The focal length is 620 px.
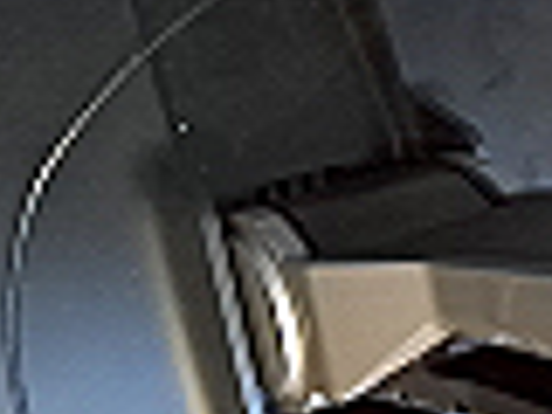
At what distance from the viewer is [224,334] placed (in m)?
0.39

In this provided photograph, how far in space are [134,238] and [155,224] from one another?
17 millimetres

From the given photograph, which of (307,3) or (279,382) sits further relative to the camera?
(307,3)

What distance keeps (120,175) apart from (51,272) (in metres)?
0.08

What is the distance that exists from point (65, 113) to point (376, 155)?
0.817 feet

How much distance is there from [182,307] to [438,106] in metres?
0.26

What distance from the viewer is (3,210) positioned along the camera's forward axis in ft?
1.22

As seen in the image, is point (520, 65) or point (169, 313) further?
point (520, 65)

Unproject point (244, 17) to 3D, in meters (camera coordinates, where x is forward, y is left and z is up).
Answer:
(0.503, 0.026, 0.152)

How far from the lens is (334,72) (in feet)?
1.71

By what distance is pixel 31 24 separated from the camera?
0.40 metres

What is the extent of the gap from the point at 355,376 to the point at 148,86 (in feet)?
0.77

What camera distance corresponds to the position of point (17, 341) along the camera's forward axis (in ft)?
1.19

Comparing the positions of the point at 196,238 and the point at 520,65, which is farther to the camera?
the point at 520,65

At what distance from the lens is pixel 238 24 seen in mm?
498

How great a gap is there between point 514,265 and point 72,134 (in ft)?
0.91

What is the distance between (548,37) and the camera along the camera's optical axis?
57.8cm

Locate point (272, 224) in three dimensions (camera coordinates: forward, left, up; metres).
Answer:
(0.368, 0.003, -0.010)

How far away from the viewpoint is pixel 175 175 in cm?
41.8

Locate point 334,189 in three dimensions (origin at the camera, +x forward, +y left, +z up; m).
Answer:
(0.418, -0.036, 0.011)

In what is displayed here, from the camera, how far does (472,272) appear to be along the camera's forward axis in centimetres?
24.8
